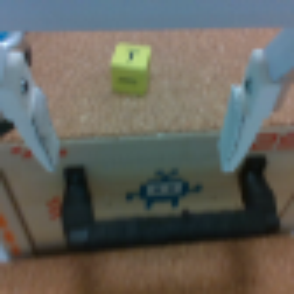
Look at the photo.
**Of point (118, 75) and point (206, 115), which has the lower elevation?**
Point (206, 115).

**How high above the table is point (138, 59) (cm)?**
3.4 centimeters.

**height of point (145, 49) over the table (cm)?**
3.2 centimeters.

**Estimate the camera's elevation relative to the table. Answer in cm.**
27.7 centimeters.

